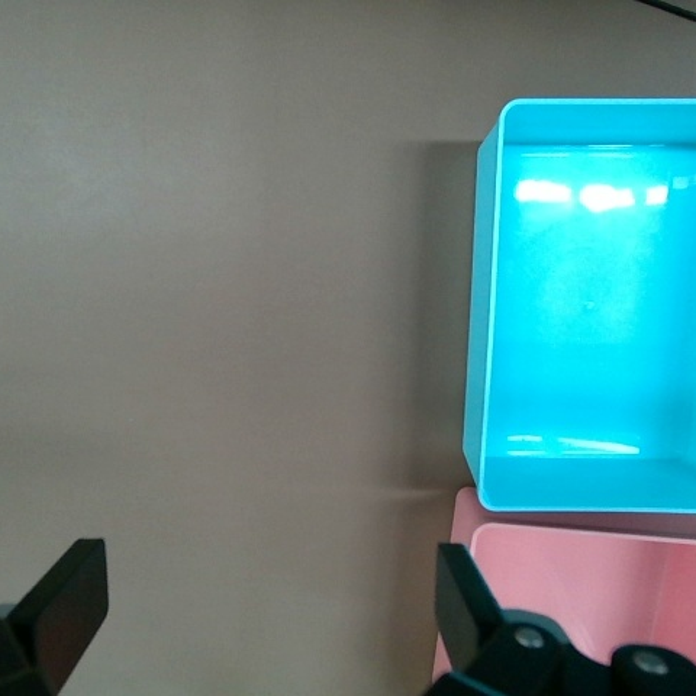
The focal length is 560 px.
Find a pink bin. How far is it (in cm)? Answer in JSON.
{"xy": [666, 580], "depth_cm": 56.4}
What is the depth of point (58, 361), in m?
0.548
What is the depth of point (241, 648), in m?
0.591
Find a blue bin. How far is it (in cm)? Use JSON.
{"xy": [621, 387], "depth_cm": 54.0}
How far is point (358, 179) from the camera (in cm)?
51.3
